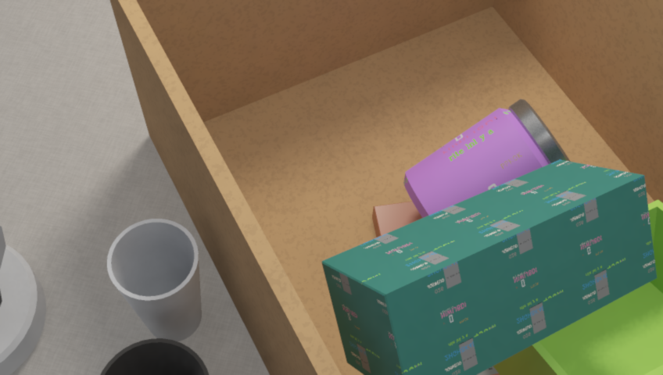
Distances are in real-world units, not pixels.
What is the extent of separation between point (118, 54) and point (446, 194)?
39.4 cm

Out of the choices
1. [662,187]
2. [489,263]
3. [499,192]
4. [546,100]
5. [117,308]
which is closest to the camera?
[489,263]

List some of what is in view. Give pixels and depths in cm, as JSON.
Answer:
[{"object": "cup", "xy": [159, 271], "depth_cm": 67.0}]

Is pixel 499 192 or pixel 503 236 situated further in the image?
pixel 499 192

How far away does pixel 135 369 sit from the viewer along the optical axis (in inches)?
24.07

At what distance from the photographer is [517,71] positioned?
2.746ft

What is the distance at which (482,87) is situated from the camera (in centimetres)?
82.5

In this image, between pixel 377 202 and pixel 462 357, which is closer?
pixel 462 357

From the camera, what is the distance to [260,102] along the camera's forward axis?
80.8cm

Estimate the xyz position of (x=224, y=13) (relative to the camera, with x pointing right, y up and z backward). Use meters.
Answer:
(-0.090, 0.146, -0.687)

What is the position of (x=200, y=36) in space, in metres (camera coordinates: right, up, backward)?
(-0.111, 0.128, -0.695)

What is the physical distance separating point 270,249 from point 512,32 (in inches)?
19.09

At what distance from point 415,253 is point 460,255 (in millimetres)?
29

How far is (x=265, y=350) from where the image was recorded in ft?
2.06

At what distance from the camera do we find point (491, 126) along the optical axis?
0.64m

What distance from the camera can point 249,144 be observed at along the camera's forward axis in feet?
2.57

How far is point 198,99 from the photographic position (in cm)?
76.3

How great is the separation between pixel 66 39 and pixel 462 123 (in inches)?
16.31
